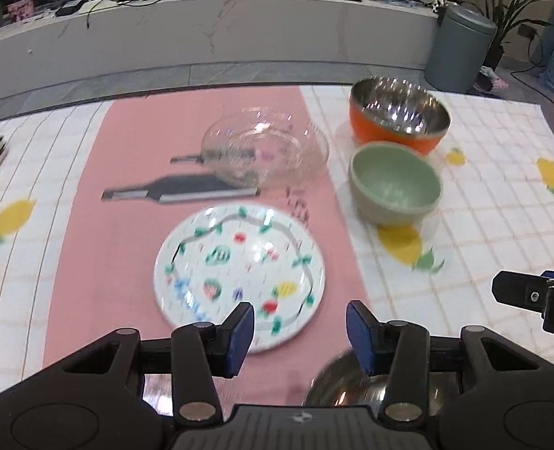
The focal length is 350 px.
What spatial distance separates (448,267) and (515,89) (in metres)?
2.00

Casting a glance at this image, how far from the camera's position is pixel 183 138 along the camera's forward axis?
433 mm

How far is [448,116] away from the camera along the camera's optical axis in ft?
1.28

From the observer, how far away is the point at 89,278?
0.30 metres

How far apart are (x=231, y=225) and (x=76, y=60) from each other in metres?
1.42

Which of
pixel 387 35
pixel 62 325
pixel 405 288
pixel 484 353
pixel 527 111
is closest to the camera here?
pixel 484 353

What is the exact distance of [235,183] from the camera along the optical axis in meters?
0.38

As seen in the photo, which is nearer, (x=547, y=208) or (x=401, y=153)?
(x=401, y=153)

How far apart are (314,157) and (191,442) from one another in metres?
0.39

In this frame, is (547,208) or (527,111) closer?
(547,208)

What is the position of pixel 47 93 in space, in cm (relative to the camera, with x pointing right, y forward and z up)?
(-105.2, 125.7, 59.0)

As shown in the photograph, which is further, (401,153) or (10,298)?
(401,153)

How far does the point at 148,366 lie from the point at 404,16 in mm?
1688

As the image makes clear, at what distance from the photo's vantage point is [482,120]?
52.9 cm

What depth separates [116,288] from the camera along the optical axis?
29.7 cm

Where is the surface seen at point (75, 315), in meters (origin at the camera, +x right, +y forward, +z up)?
(-0.186, 0.276, -0.082)

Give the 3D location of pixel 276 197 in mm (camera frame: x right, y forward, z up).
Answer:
(-1, 375, 29)

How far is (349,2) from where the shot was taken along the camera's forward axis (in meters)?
1.27

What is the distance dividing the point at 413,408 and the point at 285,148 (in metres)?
0.39

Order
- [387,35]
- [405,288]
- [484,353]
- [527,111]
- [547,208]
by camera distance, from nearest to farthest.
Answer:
[484,353] < [405,288] < [547,208] < [527,111] < [387,35]

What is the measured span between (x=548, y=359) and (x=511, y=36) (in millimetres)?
2332

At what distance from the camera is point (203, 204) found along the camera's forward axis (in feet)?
1.20

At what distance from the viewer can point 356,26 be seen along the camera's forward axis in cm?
135.0
